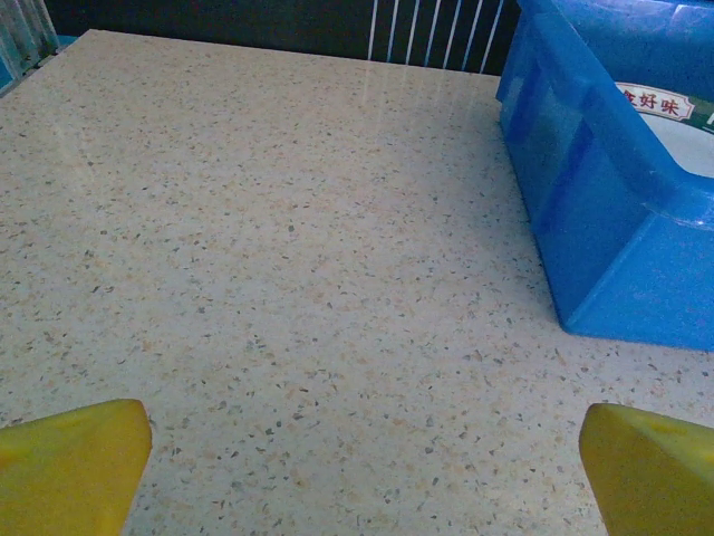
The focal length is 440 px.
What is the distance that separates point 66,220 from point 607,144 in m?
0.264

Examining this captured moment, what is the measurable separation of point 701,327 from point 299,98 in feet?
0.993

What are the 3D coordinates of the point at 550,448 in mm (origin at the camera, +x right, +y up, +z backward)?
(78, -73, -173)

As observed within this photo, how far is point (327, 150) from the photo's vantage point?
30.2 centimetres

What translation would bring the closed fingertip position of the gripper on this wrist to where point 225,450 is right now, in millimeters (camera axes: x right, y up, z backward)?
(-50, -34, -68)

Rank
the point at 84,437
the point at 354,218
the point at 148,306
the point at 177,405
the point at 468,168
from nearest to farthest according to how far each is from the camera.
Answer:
1. the point at 84,437
2. the point at 177,405
3. the point at 148,306
4. the point at 354,218
5. the point at 468,168

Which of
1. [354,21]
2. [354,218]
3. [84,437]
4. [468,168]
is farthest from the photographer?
[354,21]

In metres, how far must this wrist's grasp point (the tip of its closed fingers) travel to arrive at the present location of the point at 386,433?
0.084

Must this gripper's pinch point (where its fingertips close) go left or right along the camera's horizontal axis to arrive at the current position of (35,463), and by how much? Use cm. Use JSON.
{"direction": "left", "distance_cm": 5.0}

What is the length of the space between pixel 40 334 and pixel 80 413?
132 millimetres

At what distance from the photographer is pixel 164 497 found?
0.486 feet

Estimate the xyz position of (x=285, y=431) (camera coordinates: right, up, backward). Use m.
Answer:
(-0.028, -0.063, -0.168)

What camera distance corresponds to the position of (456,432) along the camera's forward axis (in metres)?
0.173

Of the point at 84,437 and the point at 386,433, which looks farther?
the point at 386,433

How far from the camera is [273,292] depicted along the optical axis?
0.213 metres

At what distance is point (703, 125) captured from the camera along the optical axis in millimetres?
301

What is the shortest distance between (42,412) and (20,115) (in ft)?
0.771

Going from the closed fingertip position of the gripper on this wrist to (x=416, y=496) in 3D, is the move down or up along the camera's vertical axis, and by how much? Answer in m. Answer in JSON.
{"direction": "down", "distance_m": 0.048}

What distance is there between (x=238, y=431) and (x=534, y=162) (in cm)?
22.0

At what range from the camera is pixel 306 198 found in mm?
264

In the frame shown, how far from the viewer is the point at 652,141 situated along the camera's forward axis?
153mm

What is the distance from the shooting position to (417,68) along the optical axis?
16.17 inches

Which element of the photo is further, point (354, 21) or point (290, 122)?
point (354, 21)

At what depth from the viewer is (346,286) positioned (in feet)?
0.724

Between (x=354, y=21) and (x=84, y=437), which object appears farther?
(x=354, y=21)

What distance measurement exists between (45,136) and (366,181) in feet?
0.697

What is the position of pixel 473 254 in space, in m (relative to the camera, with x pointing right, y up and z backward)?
(0.066, 0.008, -0.246)
